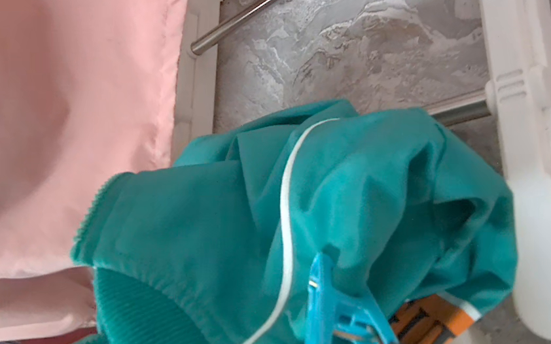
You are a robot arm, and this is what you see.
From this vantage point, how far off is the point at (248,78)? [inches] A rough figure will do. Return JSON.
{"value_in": 19}

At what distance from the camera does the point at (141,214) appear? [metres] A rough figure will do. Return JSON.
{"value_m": 0.18}

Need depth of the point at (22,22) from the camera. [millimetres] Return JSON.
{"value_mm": 341}

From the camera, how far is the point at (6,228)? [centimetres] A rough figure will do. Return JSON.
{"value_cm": 38}

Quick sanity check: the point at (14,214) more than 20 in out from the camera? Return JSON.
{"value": false}

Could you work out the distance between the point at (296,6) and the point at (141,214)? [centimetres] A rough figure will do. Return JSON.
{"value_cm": 32}

